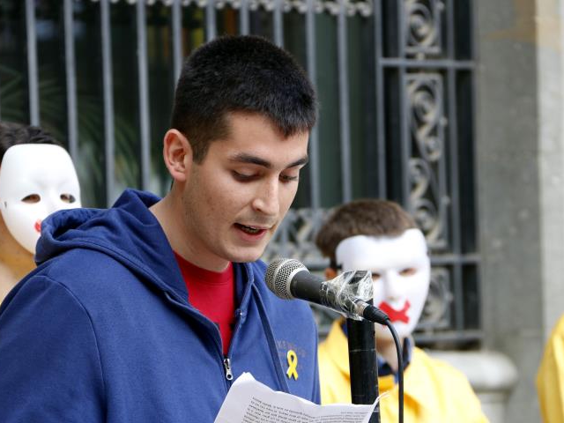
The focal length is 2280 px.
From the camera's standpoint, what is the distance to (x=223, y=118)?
4.93 metres

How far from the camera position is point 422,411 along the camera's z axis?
8243 millimetres

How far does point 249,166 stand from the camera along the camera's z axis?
486cm

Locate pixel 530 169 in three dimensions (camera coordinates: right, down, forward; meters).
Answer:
(1.35, -0.23, 12.41)

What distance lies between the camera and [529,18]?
485 inches

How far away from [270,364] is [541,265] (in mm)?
7187

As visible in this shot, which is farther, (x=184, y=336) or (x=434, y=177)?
(x=434, y=177)

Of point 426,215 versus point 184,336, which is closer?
point 184,336

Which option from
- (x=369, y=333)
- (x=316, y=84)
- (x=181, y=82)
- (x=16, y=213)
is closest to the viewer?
(x=369, y=333)

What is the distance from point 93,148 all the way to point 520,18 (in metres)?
2.70

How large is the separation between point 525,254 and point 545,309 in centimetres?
34

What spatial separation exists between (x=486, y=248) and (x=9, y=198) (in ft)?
18.2

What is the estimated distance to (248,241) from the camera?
4.92 m

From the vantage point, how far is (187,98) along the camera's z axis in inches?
202

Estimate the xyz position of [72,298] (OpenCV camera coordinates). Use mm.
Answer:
(-419, 174, 4569)

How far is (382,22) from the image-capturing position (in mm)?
12322

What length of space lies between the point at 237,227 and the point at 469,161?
778 centimetres

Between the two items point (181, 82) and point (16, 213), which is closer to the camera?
point (181, 82)

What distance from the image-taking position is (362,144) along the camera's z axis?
12282 millimetres

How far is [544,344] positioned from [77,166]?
116 inches

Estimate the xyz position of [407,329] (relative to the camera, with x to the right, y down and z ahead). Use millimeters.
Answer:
(464, 434, 8431)

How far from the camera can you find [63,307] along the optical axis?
14.9ft

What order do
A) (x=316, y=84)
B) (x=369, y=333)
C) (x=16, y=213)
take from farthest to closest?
1. (x=316, y=84)
2. (x=16, y=213)
3. (x=369, y=333)
